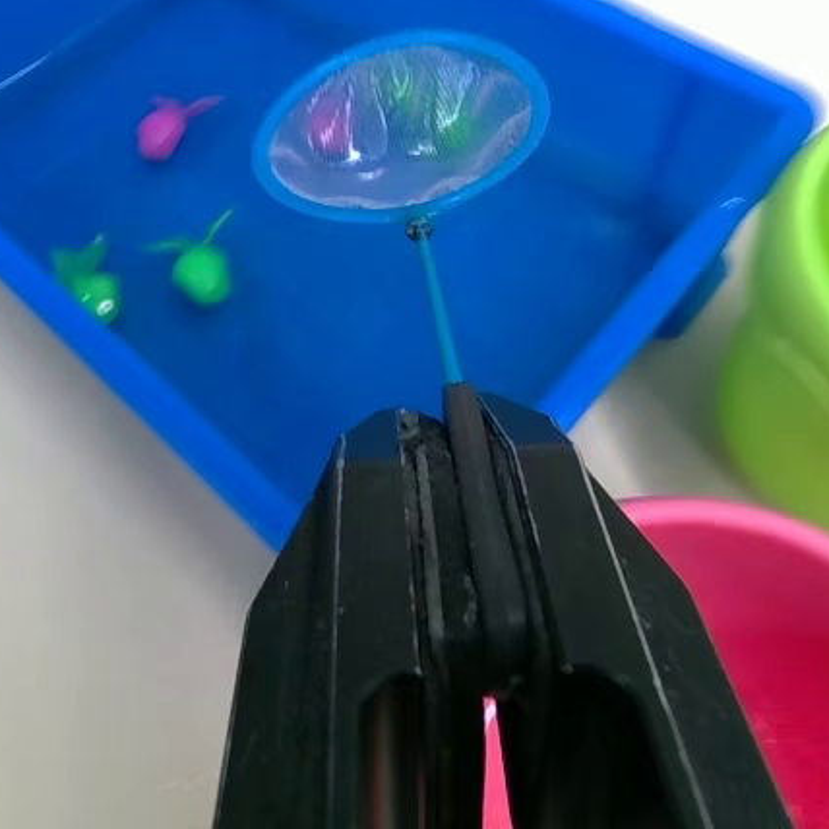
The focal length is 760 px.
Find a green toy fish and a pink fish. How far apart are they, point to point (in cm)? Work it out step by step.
Green toy fish: pixel (200, 272), depth ≈ 25.9 cm
Pink fish: pixel (161, 130), depth ≈ 29.8 cm
Difference in the image plane ≈ 6.6 cm
Depth difference = 29.8 - 25.9 = 3.9 cm
Distance = √(difference in the image plane² + depth difference²) = √(6.6² + 3.9²) = 7.7 cm
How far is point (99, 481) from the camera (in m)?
0.248
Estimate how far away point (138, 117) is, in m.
0.319
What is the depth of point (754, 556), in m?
0.158
